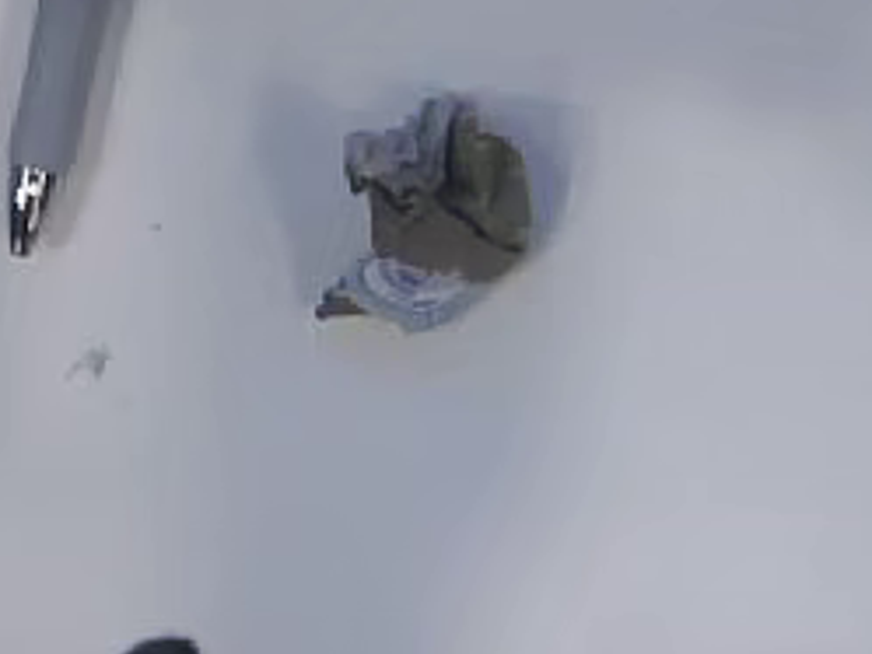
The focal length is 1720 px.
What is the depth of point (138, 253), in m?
0.318
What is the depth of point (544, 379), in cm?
31.9
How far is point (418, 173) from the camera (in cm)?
29.4
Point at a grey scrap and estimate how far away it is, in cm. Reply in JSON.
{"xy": [439, 180], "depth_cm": 29.3}
